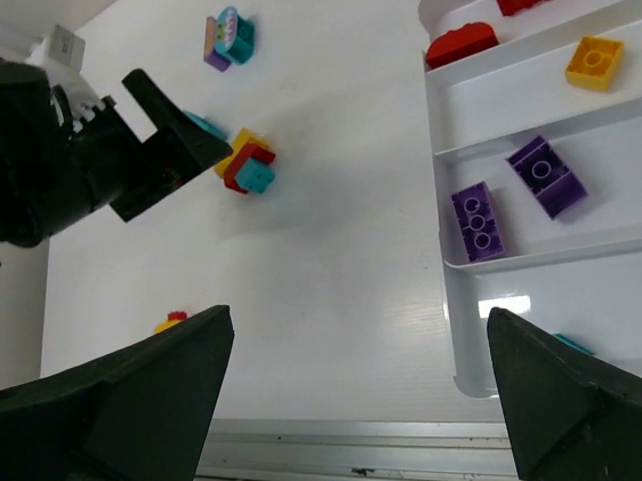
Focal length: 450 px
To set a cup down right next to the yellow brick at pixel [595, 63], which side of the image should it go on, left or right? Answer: Right.
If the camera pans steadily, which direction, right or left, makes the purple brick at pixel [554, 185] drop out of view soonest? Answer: Left.
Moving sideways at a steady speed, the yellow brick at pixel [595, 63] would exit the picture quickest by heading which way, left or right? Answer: Right.
